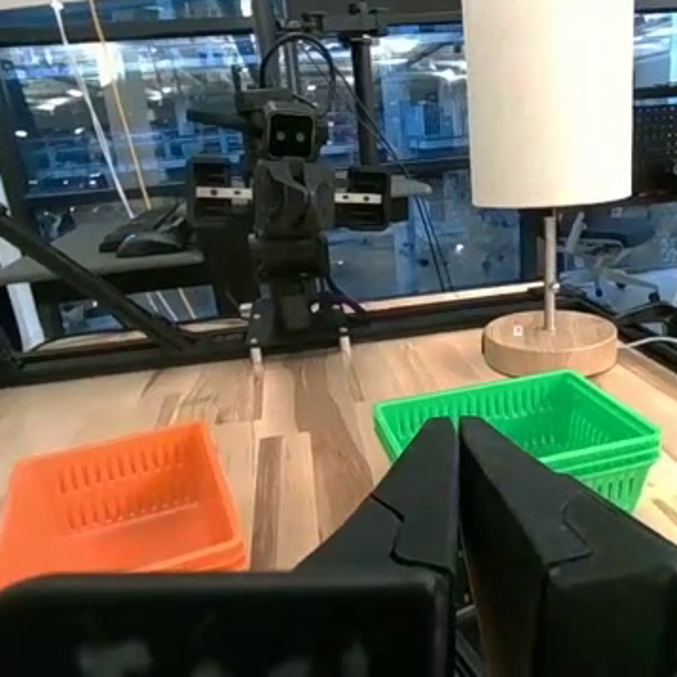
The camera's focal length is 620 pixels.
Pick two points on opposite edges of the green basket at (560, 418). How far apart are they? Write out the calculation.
Actual span ≈ 16.2 cm
Opposite edges: (401, 398), (659, 453)
Span in the image = √((659 - 401)² + (453 - 398)²) = 264 px
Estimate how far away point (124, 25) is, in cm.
298.4
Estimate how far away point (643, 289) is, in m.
3.480
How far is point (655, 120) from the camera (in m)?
2.320
